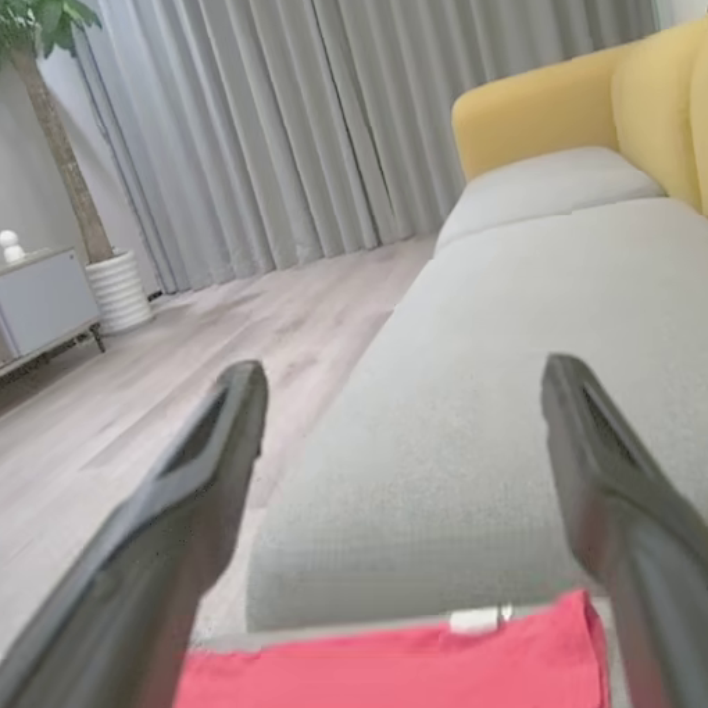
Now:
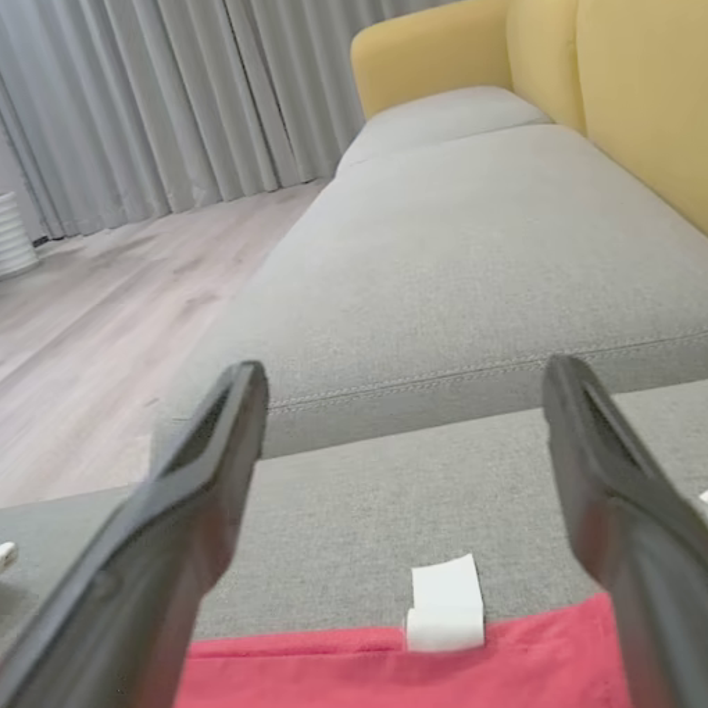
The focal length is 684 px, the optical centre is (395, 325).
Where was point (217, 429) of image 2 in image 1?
on the gripper
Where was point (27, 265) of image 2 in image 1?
[141, 320]
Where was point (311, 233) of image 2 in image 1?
[413, 328]
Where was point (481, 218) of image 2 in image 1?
[592, 324]
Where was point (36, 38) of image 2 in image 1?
[157, 107]
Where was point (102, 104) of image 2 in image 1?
[214, 167]
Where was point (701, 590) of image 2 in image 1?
on the gripper
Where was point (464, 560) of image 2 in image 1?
out of view
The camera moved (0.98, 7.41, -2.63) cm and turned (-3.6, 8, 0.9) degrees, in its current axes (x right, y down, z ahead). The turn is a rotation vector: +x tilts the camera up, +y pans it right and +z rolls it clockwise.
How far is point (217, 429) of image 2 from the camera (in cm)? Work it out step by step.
Match in image 1: it moves with the camera, so can't triangulate
Estimated depth ≈ 9.5 cm
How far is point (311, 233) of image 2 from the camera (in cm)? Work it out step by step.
Match in image 1: (413, 328)
Lens distortion: small
Corrected for the turn = (413, 328) rotated by (3.6, -8, -0.9) degrees = (317, 285)
Parallax in y = 285 - 233 = 52 px
Pixels from centre = 285 - 325 = -40 px
Depth = (focal length × move down - pixels from centre × move ahead) / parallax = (684 × 7.41 - (-40) × (-2.63)) / 52 = (5068.44 - 105.2) / 52 = 4963.24 / 52 = 95.4 cm
